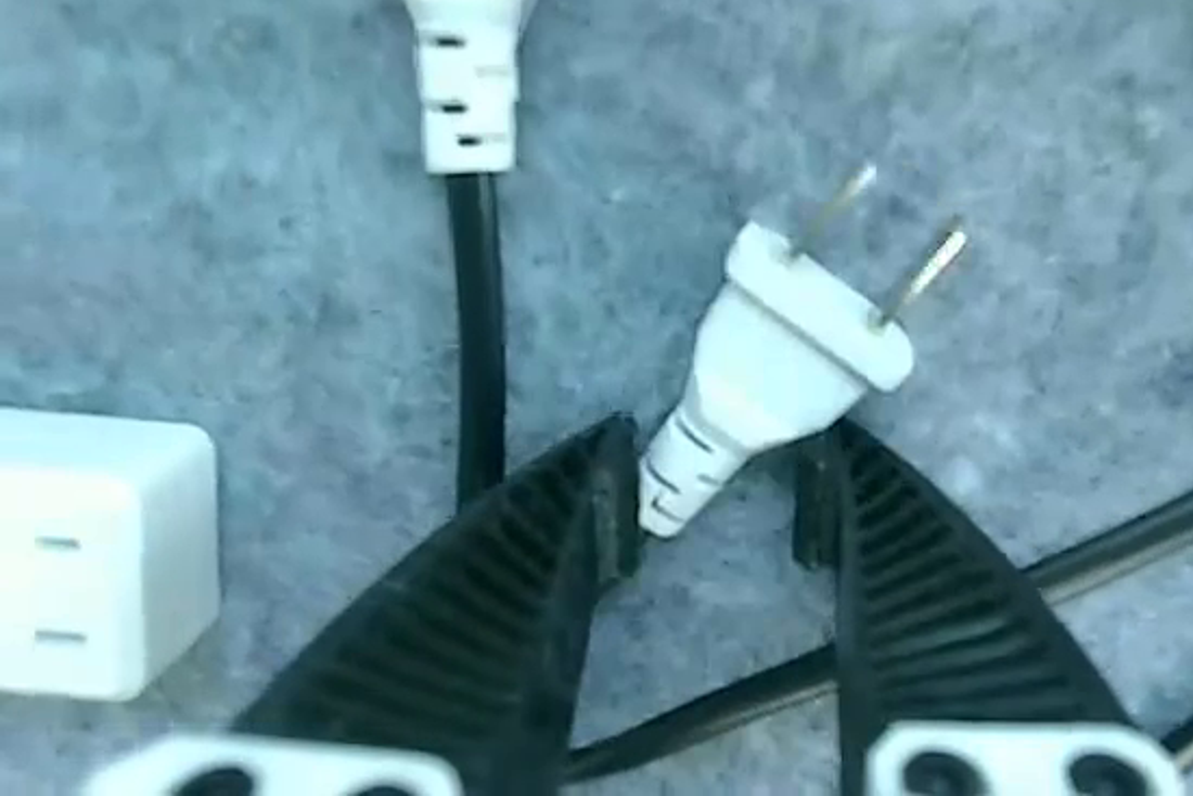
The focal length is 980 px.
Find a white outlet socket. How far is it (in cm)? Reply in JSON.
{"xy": [98, 560], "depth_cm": 12.1}
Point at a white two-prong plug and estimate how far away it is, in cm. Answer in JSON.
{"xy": [792, 343], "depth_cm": 11.7}
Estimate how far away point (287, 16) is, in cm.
12.7
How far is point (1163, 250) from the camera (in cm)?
12.5
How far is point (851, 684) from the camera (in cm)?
8.6
